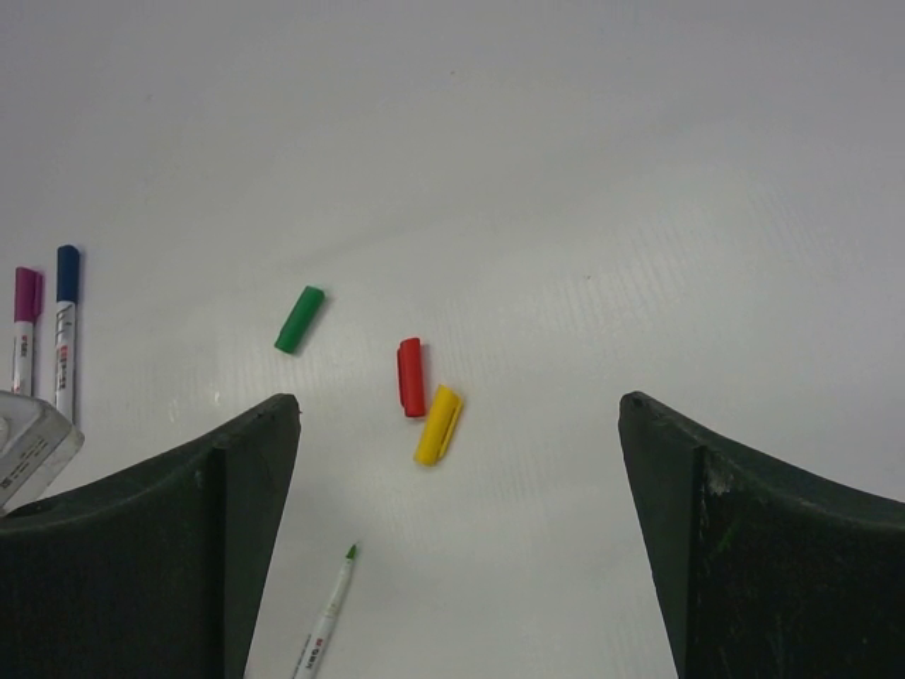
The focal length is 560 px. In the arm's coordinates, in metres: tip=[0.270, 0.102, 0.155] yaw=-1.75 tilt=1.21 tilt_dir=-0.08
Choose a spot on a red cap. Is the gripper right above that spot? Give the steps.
Red cap: at (410, 350)
Where the gripper would land: (533, 458)
Error right in the picture ≈ -0.061 m
Error up in the picture ≈ 0.058 m
Picture right, in the arm's axes = (cos(yaw), sin(yaw)) = (cos(-1.75), sin(-1.75)) = (-0.178, -0.984)
Picture up, in the arm's axes = (-sin(yaw), cos(yaw)) = (0.984, -0.178)
Move = error right × picture right + error up × picture up = -0.061 × (-0.178, -0.984) + 0.058 × (0.984, -0.178) = (0.068, 0.050) m
Goal = tip + move = (0.270, 0.102) + (0.068, 0.050) = (0.338, 0.152) m
Distance to move = √(0.068² + 0.050²) = 0.084 m
Lined up (within 0.02 m)? 0.084 ≥ 0.02, so no
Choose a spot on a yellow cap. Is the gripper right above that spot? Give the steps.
Yellow cap: at (447, 402)
Where the gripper would land: (533, 458)
Error right in the picture ≈ -0.042 m
Error up in the picture ≈ 0.029 m
Picture right, in the arm's axes = (cos(yaw), sin(yaw)) = (cos(-1.75), sin(-1.75)) = (-0.178, -0.984)
Picture up, in the arm's axes = (-sin(yaw), cos(yaw)) = (0.984, -0.178)
Move = error right × picture right + error up × picture up = -0.042 × (-0.178, -0.984) + 0.029 × (0.984, -0.178) = (0.036, 0.036) m
Goal = tip + move = (0.270, 0.102) + (0.036, 0.036) = (0.306, 0.138) m
Distance to move = √(0.036² + 0.036²) = 0.051 m
Lined up (within 0.02 m)? 0.051 ≥ 0.02, so no
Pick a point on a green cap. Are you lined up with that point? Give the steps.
Green cap: at (308, 303)
Where the gripper would land: (533, 458)
Error right in the picture ≈ -0.124 m
Error up in the picture ≈ 0.091 m
Picture right, in the arm's axes = (cos(yaw), sin(yaw)) = (cos(-1.75), sin(-1.75)) = (-0.178, -0.984)
Picture up, in the arm's axes = (-sin(yaw), cos(yaw)) = (0.984, -0.178)
Move = error right × picture right + error up × picture up = -0.124 × (-0.178, -0.984) + 0.091 × (0.984, -0.178) = (0.112, 0.106) m
Goal = tip + move = (0.270, 0.102) + (0.112, 0.106) = (0.382, 0.208) m
Distance to move = √(0.112² + 0.106²) = 0.154 m
Lined up (within 0.02 m)? 0.154 ≥ 0.02, so no
